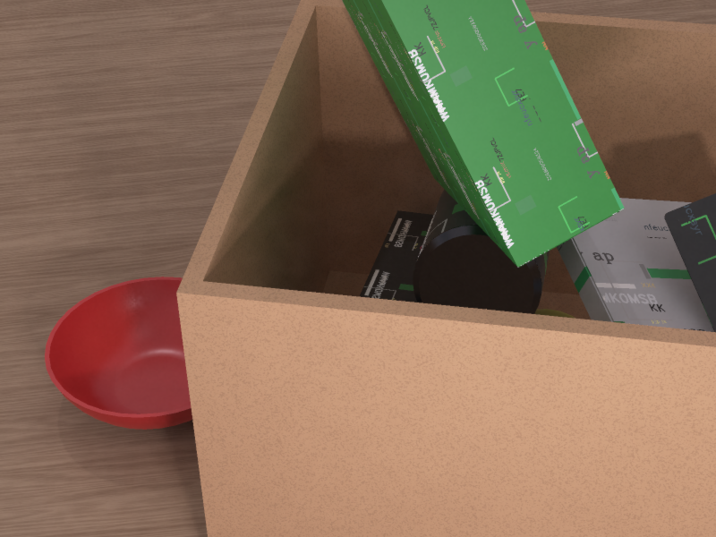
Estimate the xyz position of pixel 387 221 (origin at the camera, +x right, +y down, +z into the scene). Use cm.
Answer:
(2.0, -3.3, 116.7)

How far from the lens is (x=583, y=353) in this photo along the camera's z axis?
82.5 cm

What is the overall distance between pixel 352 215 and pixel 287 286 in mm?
121

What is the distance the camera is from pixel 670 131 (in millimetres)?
1077

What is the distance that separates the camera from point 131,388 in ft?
3.65

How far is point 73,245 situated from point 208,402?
38.0 centimetres

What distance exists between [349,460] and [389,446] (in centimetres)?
2.6

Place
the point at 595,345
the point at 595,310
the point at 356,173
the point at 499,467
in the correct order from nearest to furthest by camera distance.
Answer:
the point at 595,345, the point at 499,467, the point at 595,310, the point at 356,173

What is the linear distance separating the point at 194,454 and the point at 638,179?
340mm

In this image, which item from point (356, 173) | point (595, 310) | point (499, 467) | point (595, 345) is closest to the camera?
point (595, 345)

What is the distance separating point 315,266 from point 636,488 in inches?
13.58

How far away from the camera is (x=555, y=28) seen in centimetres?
104.6

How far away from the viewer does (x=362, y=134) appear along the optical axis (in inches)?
44.28

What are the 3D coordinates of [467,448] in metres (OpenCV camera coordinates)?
(0.057, 0.094, 0.881)

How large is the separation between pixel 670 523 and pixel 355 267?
1.239 ft

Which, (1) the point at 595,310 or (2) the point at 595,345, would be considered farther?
(1) the point at 595,310

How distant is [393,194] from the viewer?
45.33 inches

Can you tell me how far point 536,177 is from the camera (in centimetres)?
85.0

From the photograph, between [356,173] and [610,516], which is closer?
[610,516]

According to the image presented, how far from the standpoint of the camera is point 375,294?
104.1cm

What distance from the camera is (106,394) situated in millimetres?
1110

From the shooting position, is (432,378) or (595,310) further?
(595,310)

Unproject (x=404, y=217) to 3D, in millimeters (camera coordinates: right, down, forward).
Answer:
(32, -35, 1133)
